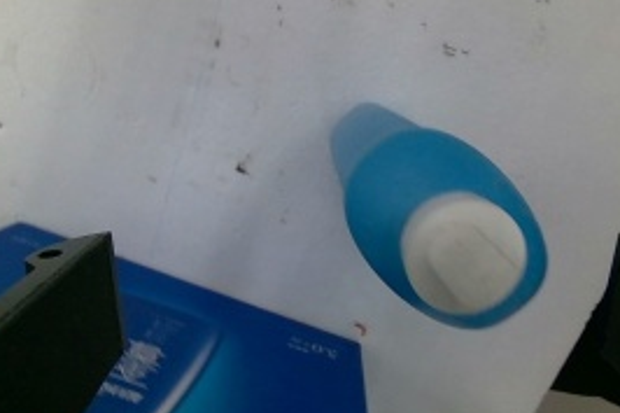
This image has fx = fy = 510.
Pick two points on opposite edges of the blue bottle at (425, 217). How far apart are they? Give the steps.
True span ≈ 4.9 cm
Endpoints: (374, 270), (486, 157)
Span in the image = √((486 - 374)² + (270 - 157)²) = 159 px
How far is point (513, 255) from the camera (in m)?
0.131
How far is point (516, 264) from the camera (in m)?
0.132
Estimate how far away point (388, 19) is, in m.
0.295
